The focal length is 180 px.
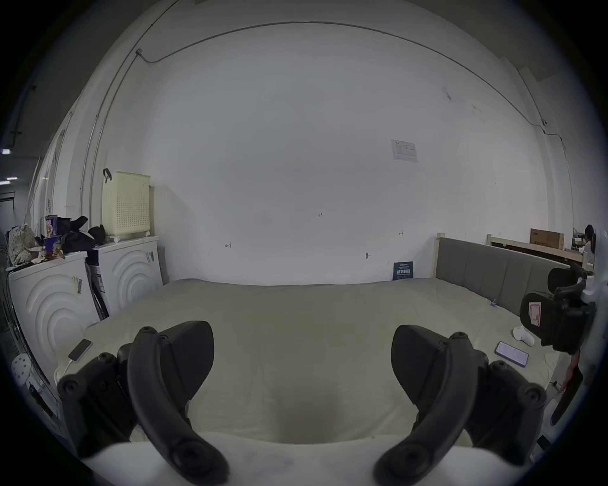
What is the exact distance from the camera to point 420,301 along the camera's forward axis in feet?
2.63

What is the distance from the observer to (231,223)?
118.1 cm

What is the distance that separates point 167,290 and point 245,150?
1088 mm

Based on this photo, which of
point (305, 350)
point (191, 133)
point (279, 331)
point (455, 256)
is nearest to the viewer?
point (305, 350)

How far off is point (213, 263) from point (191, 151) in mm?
903

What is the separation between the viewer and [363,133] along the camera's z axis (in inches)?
43.06

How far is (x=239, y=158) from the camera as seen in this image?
1124mm

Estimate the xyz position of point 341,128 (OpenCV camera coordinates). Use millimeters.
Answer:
(266, -820, 1092)

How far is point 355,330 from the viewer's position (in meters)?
0.63

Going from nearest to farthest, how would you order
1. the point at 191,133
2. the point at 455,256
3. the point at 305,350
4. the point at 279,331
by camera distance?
1. the point at 305,350
2. the point at 279,331
3. the point at 455,256
4. the point at 191,133

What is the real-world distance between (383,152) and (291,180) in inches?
27.30

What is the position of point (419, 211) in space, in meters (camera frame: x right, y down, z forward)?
(0.870, -0.242, 1.166)

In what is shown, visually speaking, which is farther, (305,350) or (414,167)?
(414,167)

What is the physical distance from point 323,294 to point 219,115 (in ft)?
4.99

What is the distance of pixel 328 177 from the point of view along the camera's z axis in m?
1.14

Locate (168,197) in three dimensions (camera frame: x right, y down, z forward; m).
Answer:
(-1.096, -0.374, 1.152)

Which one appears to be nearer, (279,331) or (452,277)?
(279,331)

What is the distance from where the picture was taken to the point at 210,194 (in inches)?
45.44

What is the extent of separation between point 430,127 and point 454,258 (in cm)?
110.0

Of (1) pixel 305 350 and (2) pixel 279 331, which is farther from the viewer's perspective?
(2) pixel 279 331

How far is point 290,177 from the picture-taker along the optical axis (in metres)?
1.14

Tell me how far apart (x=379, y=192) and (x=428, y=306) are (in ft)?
2.62

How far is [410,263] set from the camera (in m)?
1.22
